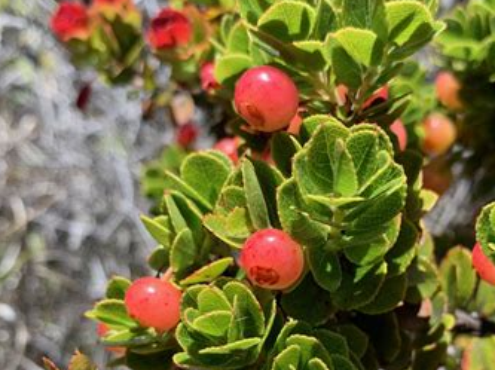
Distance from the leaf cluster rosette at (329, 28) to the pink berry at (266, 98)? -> 15 mm.
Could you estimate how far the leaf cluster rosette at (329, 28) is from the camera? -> 207 mm.
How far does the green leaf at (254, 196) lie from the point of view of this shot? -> 200 mm.
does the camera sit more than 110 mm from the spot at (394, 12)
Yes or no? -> Yes.
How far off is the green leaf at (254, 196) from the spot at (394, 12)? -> 35 mm.
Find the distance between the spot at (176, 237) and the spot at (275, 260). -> 24 mm.
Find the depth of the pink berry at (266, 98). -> 204 mm.
